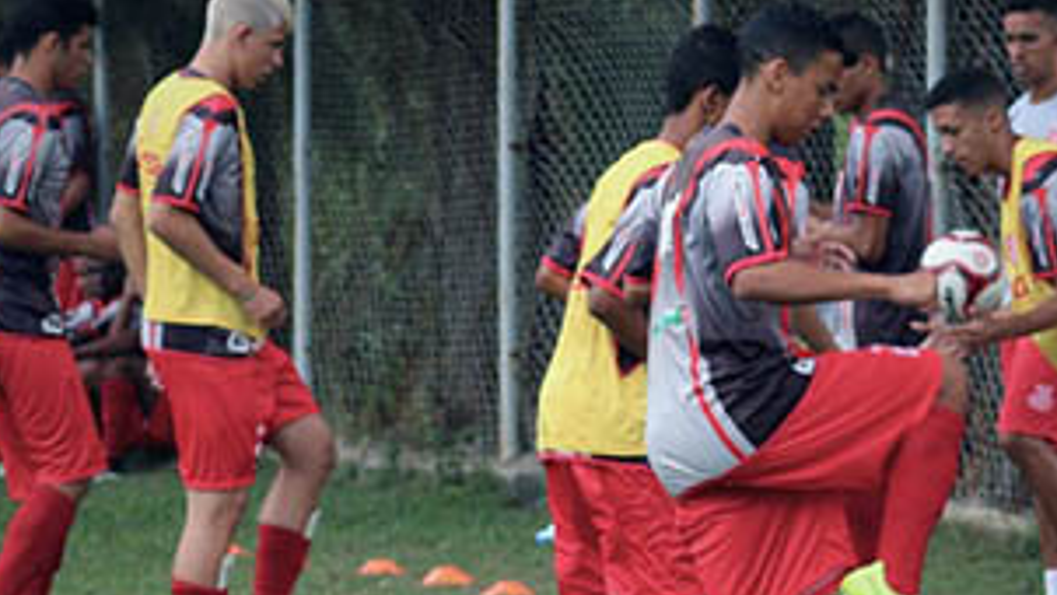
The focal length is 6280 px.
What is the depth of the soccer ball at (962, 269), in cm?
1585.2
